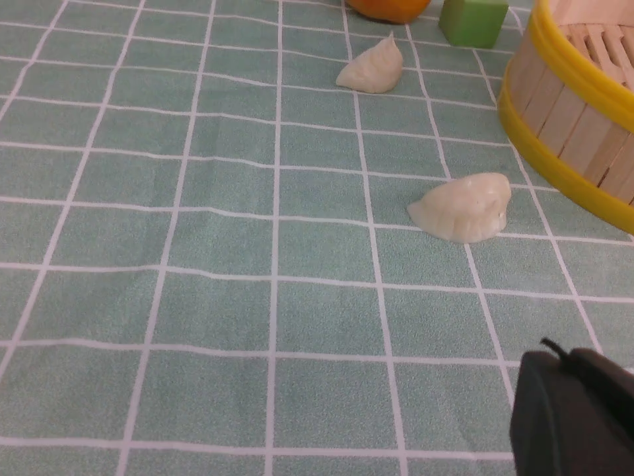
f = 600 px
**What depth would a depth sensor at the camera report for the surface at [576, 192]? Roughly is fine.**
About 33 cm.

**How far does the tablecloth @ [100, 297] lie from the point of view of this shot? Roughly is fine.**
About 24 cm.

**Say the depth of the surface at [500, 341]. Roughly is fine.**
About 26 cm.

**Would the surface at [456, 153] be more than 10 cm from the camera in this shot? (yes/no)**
Yes.

**What's the depth to the surface at [359, 100]? Roughly is fine.**
About 38 cm.

